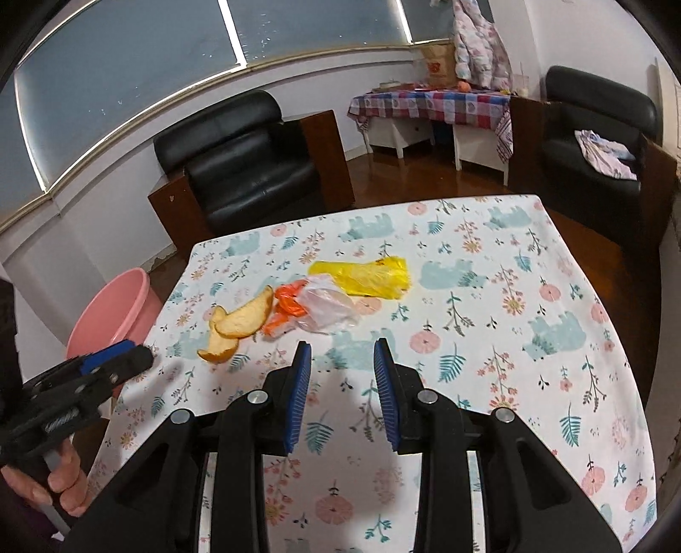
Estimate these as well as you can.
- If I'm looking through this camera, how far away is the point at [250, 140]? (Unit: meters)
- 1.311 m
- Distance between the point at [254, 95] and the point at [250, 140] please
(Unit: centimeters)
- 35.6 cm
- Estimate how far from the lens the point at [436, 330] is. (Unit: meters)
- 0.195 m
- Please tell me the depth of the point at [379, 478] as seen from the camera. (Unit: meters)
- 0.125 m
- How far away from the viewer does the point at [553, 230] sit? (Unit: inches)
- 8.8 in
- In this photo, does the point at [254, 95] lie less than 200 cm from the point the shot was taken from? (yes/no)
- yes
